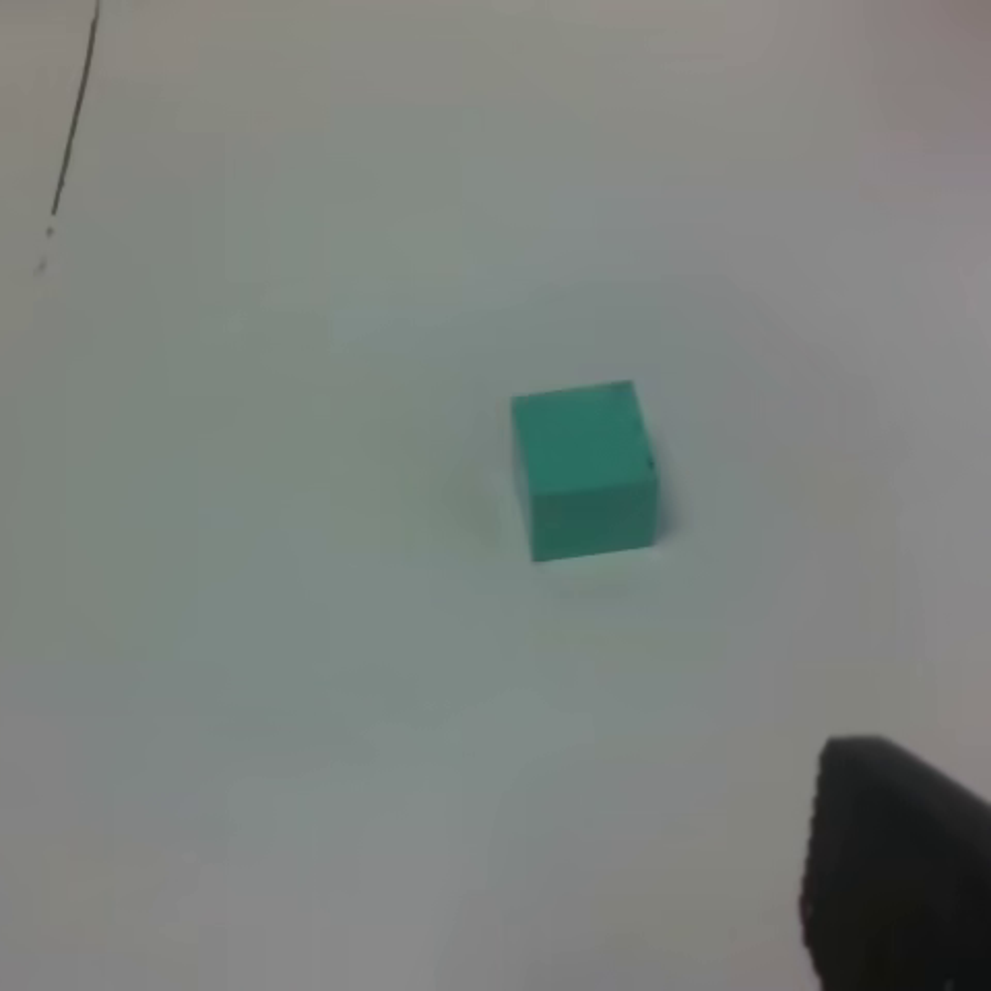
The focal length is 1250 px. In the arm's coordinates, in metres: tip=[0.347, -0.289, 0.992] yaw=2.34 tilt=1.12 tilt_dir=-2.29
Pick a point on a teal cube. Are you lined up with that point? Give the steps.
Teal cube: at (585, 471)
Spot straight below the gripper: below the picture
Gap right in the picture ≈ 0.055 m
Gap up in the picture ≈ 0.208 m
Picture right, in the arm's axes = (cos(yaw), sin(yaw)) = (cos(2.34), sin(2.34)) = (-0.696, 0.718)
Picture up, in the arm's axes = (-sin(yaw), cos(yaw)) = (-0.718, -0.696)
Move = gap right × picture right + gap up × picture up = 0.055 × (-0.696, 0.718) + 0.208 × (-0.718, -0.696) = (-0.188, -0.105) m
Goal = tip + move = (0.347, -0.289) + (-0.188, -0.105) = (0.159, -0.394) m
Distance to move = √((-0.188)² + (-0.105)²) = 0.215 m
Lined up (within 0.02 m)? 0.215 ≥ 0.02, so no
